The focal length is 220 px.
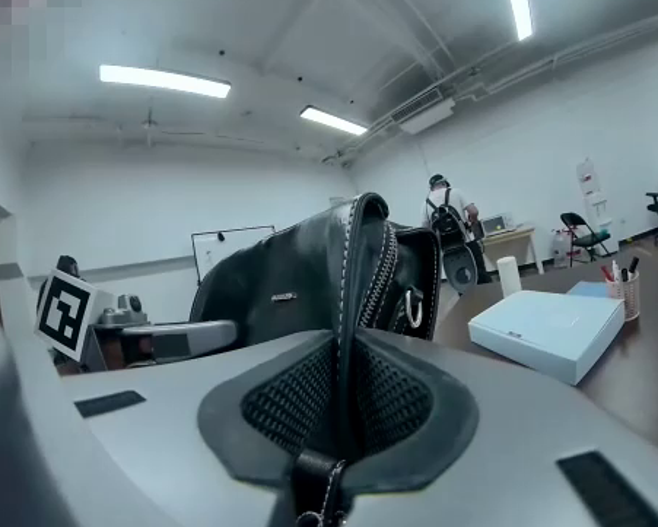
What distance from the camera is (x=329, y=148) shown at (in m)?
3.975

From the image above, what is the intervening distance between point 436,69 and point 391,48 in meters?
0.821

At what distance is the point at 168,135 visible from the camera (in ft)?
7.855

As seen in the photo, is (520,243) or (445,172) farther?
(445,172)

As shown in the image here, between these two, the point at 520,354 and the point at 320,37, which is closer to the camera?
the point at 520,354

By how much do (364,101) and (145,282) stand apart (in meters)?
4.095

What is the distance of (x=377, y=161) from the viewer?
4320 mm

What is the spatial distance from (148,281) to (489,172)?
5066mm

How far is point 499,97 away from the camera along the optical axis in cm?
226.3

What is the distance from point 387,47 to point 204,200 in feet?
10.779

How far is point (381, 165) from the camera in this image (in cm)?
426.7

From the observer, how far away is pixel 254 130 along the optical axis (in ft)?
9.982

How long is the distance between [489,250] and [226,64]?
14.775 feet

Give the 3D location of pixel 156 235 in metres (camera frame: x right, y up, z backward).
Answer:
(-2.177, 0.263, -2.423)

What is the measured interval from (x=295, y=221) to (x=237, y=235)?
3.698 feet

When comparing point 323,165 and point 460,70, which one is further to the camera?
point 323,165

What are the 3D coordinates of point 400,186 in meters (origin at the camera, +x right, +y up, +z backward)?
(1.433, 1.523, -4.065)

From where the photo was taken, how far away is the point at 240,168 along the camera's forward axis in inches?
126.84

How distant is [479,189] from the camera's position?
2.992m

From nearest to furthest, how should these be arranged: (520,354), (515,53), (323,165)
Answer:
(520,354) < (515,53) < (323,165)

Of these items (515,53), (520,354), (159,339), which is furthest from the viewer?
(515,53)

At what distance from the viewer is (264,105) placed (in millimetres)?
2614

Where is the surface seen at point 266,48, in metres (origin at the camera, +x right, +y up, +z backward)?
(-0.770, 2.333, -1.715)
